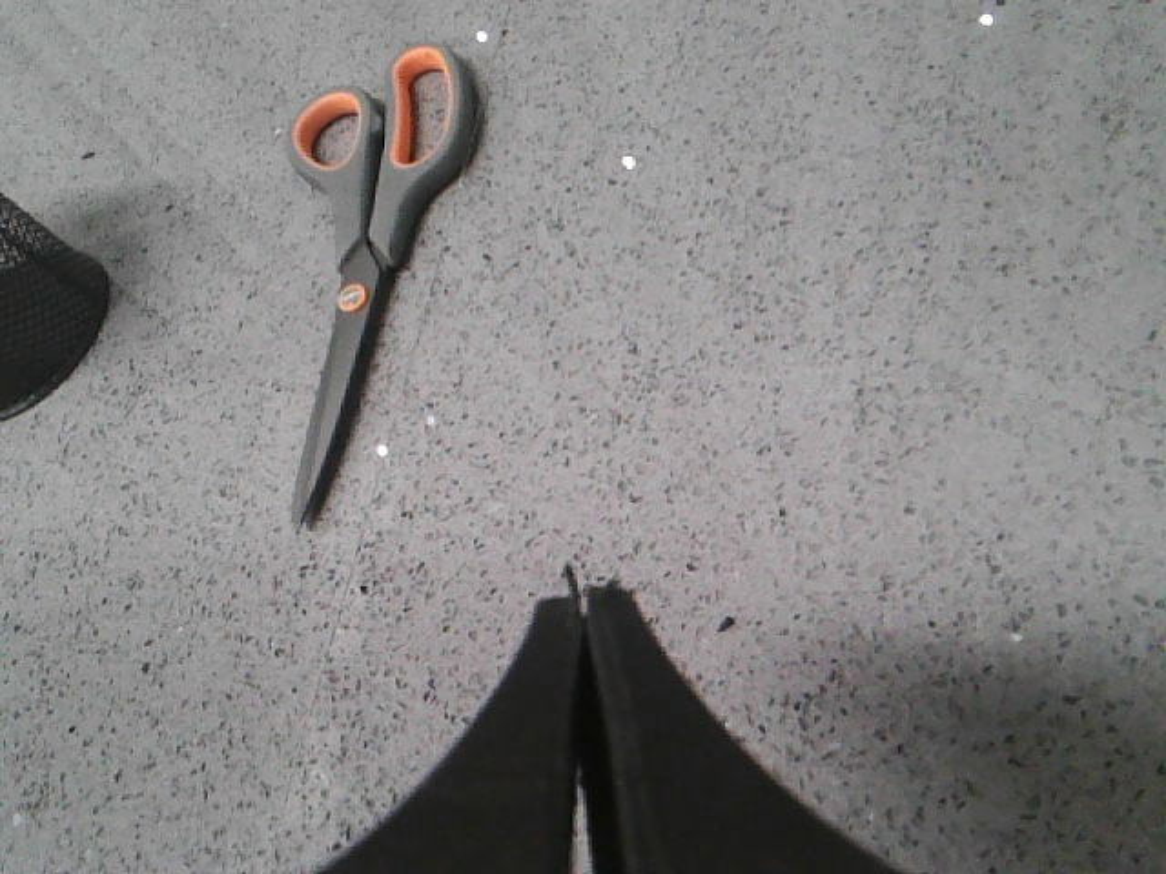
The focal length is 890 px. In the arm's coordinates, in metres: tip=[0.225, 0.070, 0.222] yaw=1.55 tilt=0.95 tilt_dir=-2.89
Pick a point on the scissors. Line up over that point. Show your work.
Scissors: at (383, 186)
Spot straight below the gripper: (762, 783)
Offset right in the image: about -0.106 m
Offset up in the image: about 0.206 m
Image right, in the arm's axes = (cos(yaw), sin(yaw)) = (cos(1.55), sin(1.55)) = (0.021, 1.000)
Image up, in the arm's axes = (-sin(yaw), cos(yaw)) = (-1.000, 0.021)
Move = offset right * image right + offset up * image up = -0.106 * (0.021, 1.000) + 0.206 * (-1.000, 0.021) = (-0.208, -0.102) m
Target = tip + move = (0.225, 0.070) + (-0.208, -0.102) = (0.017, -0.032) m
Distance to move = sqrt((-0.208)^2 + (-0.102)^2) = 0.232 m
Lined up before moving (within 0.02 m)? 0.232 >= 0.02, so no
